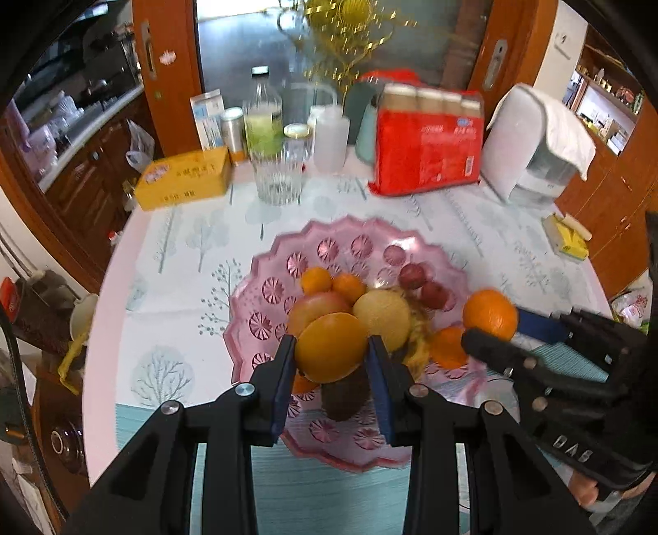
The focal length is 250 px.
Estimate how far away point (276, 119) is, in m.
0.381
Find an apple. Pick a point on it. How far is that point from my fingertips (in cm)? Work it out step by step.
Where the fingertips would meet: pixel (327, 344), depth ≈ 13.1 cm
Apple: pixel (316, 308), depth ≈ 23.7 cm
Forward = object depth - fingertip depth = 23.7 - 13.1 = 10.6 cm
Right of the fingertips ≈ -1.0 cm
Down from the fingertips ≈ -0.7 cm
Distance = sqrt(forward^2 + right^2 + down^2) = sqrt(10.6^2 + (-1.0)^2 + (-0.7)^2) = 10.7 cm
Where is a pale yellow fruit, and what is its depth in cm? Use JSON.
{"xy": [383, 319], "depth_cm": 23.4}
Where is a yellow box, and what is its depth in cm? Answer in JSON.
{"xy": [183, 179], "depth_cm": 36.4}
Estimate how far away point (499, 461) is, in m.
0.042
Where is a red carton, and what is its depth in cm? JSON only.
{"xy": [427, 152], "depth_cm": 37.9}
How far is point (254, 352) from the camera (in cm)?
23.2
